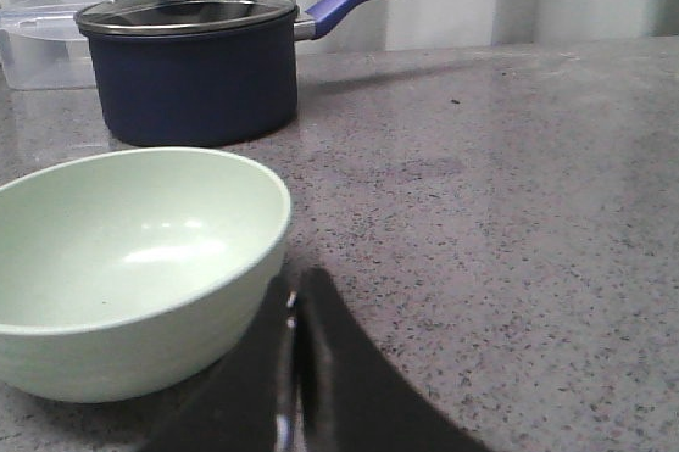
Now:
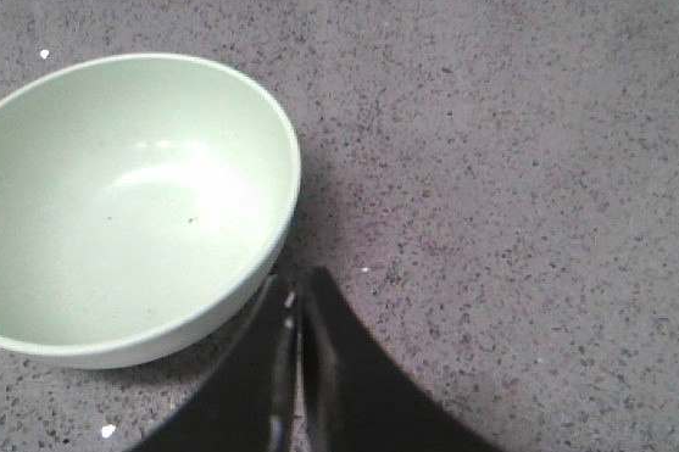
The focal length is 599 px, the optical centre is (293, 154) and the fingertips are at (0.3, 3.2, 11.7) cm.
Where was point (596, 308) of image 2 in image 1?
[603, 371]
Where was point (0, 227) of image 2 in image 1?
out of view
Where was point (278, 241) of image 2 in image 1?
[272, 249]
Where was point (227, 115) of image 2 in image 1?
[228, 200]
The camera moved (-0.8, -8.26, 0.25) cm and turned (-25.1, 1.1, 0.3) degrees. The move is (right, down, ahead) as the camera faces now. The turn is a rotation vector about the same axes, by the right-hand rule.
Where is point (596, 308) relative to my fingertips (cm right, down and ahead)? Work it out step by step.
In image 1: (603, 371)
Lens distortion: small
Corrected for the turn = (603, 371) rotated by (25.1, -1.1, -0.3) degrees = (572, 97)
Disparity in y = 97 - 308 = -211 px
Pixels from centre = 97 - 154 = -57 px
Depth = (focal length × move down - pixels from centre × move ahead) / disparity = (599 × (-8.26) - (-57) × 0.25) / (-211) = (-4947.74 - (-14.25)) / (-211) = -4933.49 / (-211) = 23.4 cm
Right of the camera = (x - centre x) × depth / focal length = (596 - 293) × 23.4 / 599 = 11.8 cm
Down from the camera = (y - centre y) × depth / focal length = (308 - 154) × 23.4 / 599 = 6.0 cm
From the fingertips = (right, down, depth) - fingertips = (11.8, 6.0, 23.4) - (0.3, 3.2, 11.7) = (11.5, 2.8, 11.7) cm
Between the fingers? no
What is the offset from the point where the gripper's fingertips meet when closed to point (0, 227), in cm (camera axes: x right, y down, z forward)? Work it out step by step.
In image 1: out of view, so can't triangulate
Estimated depth ≈ 24.6 cm
Right of the camera = (x - centre x) × depth / focal length = (0 - 293) × 24.6 / 599 = -12.0 cm
Down from the camera = (y - centre y) × depth / focal length = (227 - 154) × 24.6 / 599 = 3.0 cm
From the fingertips = (right, down, depth) - fingertips = (-12.0, 3.0, 24.6) - (0.3, 3.2, 11.7) = (-12.3, -0.2, 12.9) cm
Between the fingers? no
